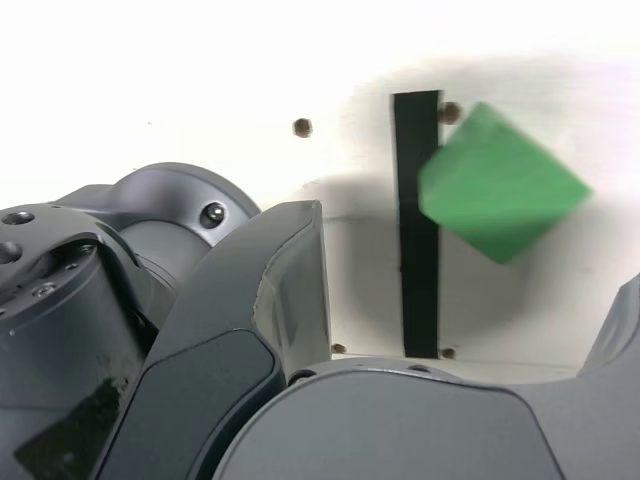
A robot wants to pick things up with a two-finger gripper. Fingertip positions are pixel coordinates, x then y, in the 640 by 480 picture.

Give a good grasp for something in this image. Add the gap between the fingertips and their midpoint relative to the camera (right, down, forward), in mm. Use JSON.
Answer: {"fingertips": [[378, 170], [607, 179]], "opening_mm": 90, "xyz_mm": [70, -27, 161]}

